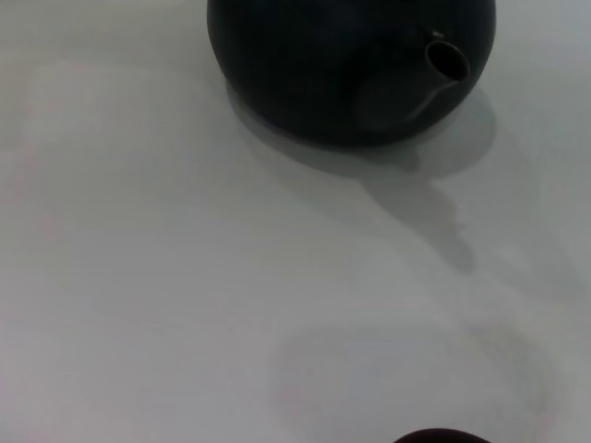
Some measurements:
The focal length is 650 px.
If you measured from the camera, would the surface at [100, 97] or the surface at [178, 393] be closer?
Answer: The surface at [178, 393].
which is deeper the surface at [378, 365] or the surface at [44, 130]
Answer: The surface at [44, 130].
Tell me the distance from the viewpoint to the surface at [565, 330].
Answer: 10.0 inches.
If I'm looking through this camera, how far away is the surface at [364, 309]?
Answer: 9.7 inches.
Give the depth of the surface at [10, 342] relative to the camera.
Answer: 8.6 inches.
